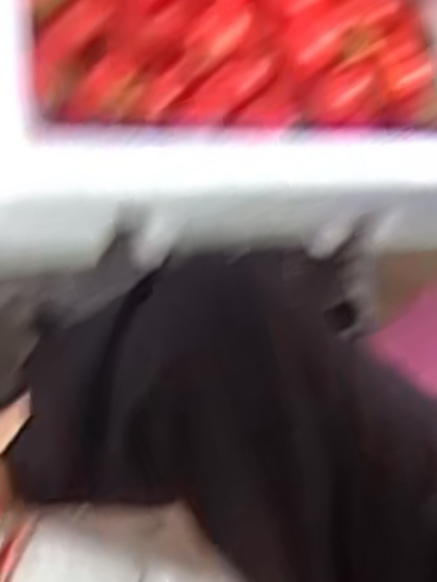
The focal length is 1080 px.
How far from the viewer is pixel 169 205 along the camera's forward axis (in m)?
0.518

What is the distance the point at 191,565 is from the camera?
70.4cm

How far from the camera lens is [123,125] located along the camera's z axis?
0.509m

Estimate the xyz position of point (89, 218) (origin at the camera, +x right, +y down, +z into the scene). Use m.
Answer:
(-0.060, -0.033, 0.507)

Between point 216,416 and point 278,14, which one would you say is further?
point 216,416

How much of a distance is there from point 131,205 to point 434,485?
23.0 cm

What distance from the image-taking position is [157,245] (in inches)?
21.10

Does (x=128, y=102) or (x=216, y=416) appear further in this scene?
(x=216, y=416)

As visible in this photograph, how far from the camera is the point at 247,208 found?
533 millimetres

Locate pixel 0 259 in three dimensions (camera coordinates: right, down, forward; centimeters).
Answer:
(-10.4, -1.5, 51.4)

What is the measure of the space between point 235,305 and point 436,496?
15.1 cm

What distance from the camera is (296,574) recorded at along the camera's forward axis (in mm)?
574

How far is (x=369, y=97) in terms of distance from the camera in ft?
1.782

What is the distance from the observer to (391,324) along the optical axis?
99.1cm

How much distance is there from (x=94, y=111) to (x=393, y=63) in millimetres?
155

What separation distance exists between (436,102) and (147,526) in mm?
352

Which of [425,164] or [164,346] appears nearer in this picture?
[425,164]

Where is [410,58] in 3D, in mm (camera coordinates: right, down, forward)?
(97, -116, 562)

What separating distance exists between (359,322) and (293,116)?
13.14 inches

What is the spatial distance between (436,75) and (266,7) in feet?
0.302

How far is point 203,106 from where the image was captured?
525 mm
